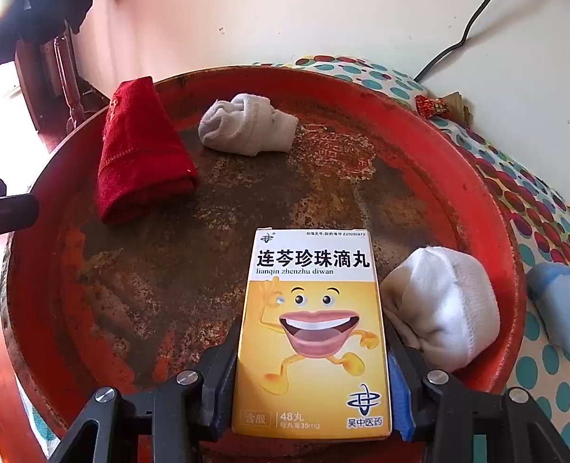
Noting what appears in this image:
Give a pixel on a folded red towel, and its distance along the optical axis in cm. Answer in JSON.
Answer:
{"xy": [139, 155], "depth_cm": 15.2}

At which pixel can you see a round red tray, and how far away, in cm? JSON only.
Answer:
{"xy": [504, 232], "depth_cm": 14.6}

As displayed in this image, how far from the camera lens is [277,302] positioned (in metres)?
0.103

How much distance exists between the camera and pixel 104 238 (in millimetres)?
159

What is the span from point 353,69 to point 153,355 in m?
0.349

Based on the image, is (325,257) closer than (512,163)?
Yes

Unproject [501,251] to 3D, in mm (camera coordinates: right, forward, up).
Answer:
(135, 144, -11)

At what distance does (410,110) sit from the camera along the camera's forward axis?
22.5 centimetres

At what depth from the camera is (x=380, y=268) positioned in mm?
163

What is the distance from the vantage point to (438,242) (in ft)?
0.592

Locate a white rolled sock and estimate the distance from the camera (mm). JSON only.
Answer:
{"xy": [448, 305], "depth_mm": 104}

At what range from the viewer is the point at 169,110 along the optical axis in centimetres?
23.5

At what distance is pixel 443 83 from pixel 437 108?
0.214 feet

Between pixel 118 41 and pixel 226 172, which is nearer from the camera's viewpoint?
pixel 226 172

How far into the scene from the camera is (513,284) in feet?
0.398

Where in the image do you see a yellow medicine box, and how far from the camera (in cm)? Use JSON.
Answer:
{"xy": [312, 329], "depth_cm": 9.5}

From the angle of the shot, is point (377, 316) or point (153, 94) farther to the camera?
point (153, 94)

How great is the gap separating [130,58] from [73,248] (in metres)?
1.114

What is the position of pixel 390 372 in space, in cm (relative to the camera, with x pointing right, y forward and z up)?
(3.4, 8.1, -4.6)

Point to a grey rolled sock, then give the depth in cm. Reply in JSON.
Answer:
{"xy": [249, 125], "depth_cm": 19.4}

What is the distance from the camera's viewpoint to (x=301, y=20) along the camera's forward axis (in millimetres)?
394

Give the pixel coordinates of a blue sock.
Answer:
(561, 301)

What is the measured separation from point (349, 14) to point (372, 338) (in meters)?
0.445
